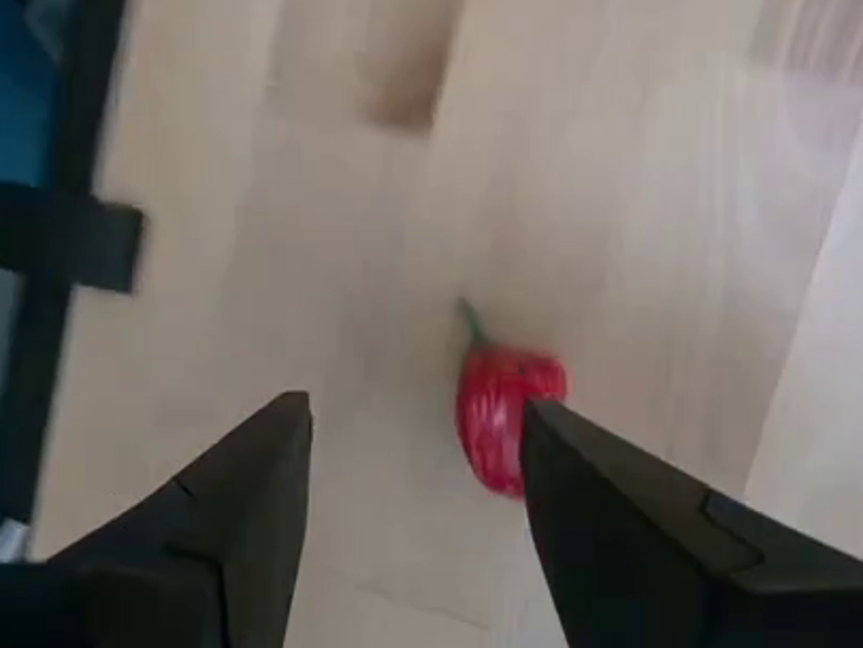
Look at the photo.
Q: How far must I push the gripper forward so the fingertips line up with the small red pepper at (x=508, y=376)? In mm, please.
A: 42 mm
Q: sideways move needed to align with the small red pepper at (x=508, y=376)? In mm, please.
A: 23 mm right
